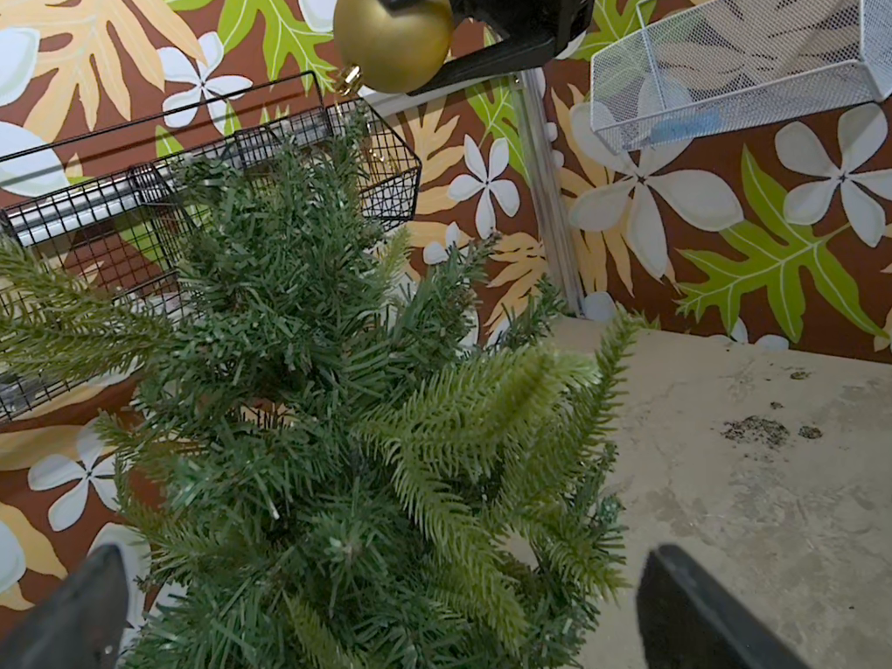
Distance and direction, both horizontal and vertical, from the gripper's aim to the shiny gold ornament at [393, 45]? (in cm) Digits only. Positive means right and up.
[0.3, 4.6]
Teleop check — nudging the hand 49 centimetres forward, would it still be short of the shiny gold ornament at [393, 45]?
no
